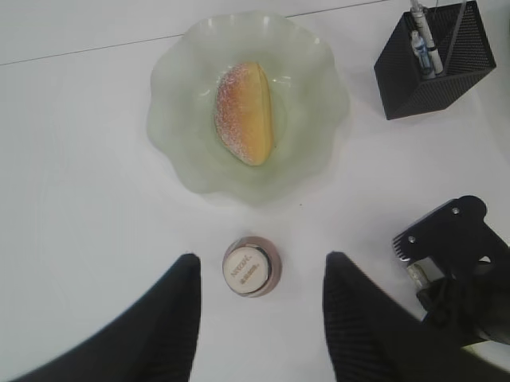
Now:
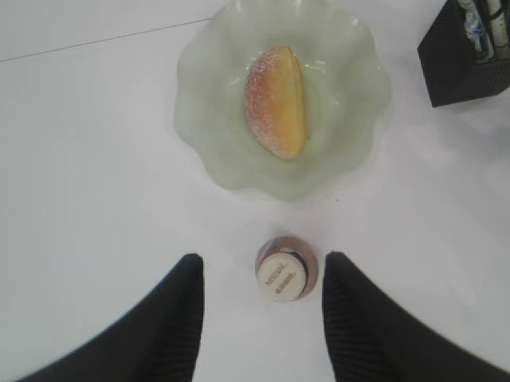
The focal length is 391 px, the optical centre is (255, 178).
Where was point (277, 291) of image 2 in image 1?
[242, 281]
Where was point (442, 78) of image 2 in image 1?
[394, 93]
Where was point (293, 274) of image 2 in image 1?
[257, 266]
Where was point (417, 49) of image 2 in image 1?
[373, 67]
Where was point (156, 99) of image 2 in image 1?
[130, 108]
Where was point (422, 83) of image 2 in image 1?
[378, 97]
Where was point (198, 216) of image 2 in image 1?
[169, 220]
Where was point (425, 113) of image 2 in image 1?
[381, 125]
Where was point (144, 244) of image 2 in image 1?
[115, 249]
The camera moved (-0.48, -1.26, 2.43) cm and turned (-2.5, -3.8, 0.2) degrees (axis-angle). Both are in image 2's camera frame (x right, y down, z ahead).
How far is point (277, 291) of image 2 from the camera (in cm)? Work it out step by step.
Same point in image 1: (242, 281)
Lens distortion: small
With the camera's turn undone = (242, 281) rotated by (2.5, 3.8, -0.2) degrees = (268, 263)
Disparity in y = 263 - 291 = -28 px
Pixels from centre = 263 - 178 = 85 px
Depth = (focal length * move down - pixels from centre * move ahead) / disparity = (391 * (-1.26) - 85 * 2.43) / (-28) = (-492.66 - 206.55) / (-28) = -699.21 / (-28) = 25.0 cm
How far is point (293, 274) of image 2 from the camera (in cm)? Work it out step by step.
Same point in image 1: (257, 266)
Lens distortion: small
With the camera's turn undone = (257, 266) rotated by (2.5, 3.8, -0.2) degrees = (283, 248)
Disparity in y = 248 - 274 = -26 px
Pixels from centre = 248 - 178 = 70 px
Depth = (focal length * move down - pixels from centre * move ahead) / disparity = (391 * (-1.26) - 70 * 2.43) / (-26) = (-492.66 - 170.1) / (-26) = -662.76 / (-26) = 25.5 cm
